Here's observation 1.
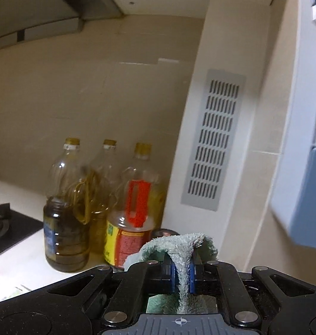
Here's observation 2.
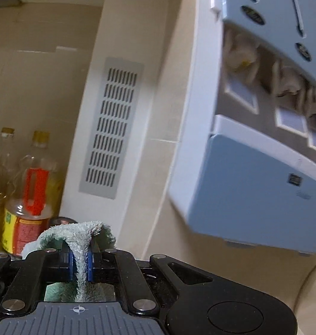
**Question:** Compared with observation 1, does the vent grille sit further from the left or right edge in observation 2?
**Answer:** right

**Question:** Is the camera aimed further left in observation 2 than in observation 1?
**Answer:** no

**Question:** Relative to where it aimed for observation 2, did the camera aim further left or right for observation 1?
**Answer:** left

